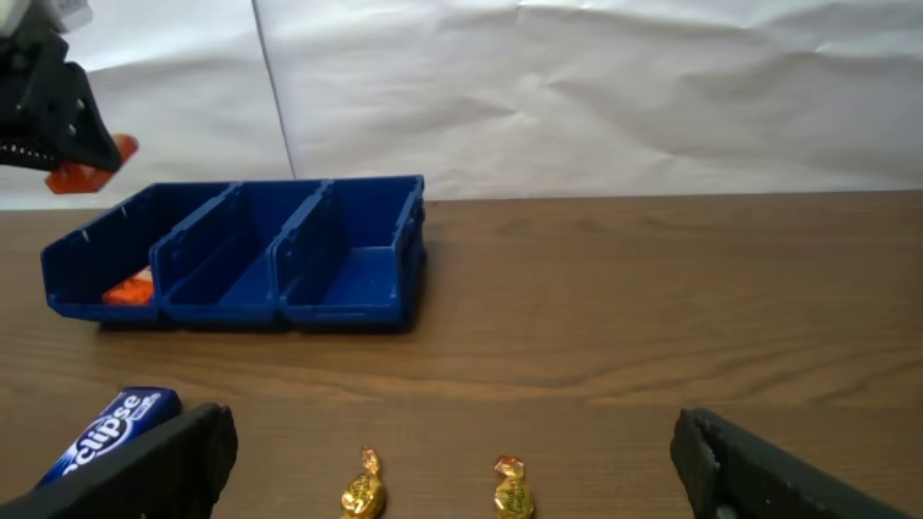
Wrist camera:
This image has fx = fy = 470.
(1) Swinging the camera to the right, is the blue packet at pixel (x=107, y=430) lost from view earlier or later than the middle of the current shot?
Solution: earlier
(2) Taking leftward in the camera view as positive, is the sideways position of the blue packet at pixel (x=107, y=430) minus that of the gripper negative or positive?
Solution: positive
